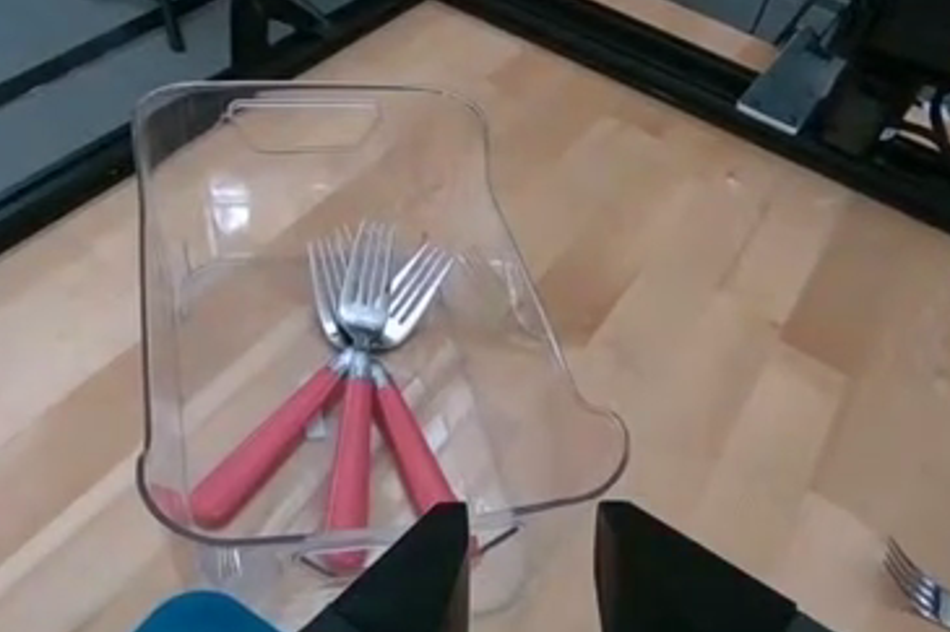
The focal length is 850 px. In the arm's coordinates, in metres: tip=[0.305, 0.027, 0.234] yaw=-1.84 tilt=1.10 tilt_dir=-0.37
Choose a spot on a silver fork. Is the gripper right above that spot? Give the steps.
Silver fork: pixel (943, 604)
Going straight down, the gripper lands: below the picture
Gap right in the picture ~ 0.275 m
Gap up in the picture ~ 0.135 m
Picture right, in the arm's axes = (cos(yaw), sin(yaw)) = (cos(-1.84), sin(-1.84)) = (-0.266, -0.964)
Picture up, in the arm's axes = (-sin(yaw), cos(yaw)) = (0.964, -0.266)
Move = gap right * picture right + gap up * picture up = 0.275 * (-0.266, -0.964) + 0.135 * (0.964, -0.266) = (0.057, -0.301) m
New position = tip + move = (0.305, 0.027) + (0.057, -0.301) = (0.362, -0.274) m
Distance to move = sqrt(0.057**2 + (-0.301)**2) = 0.306 m
Lined up (within 0.02 m)? 0.306 >= 0.02, so no
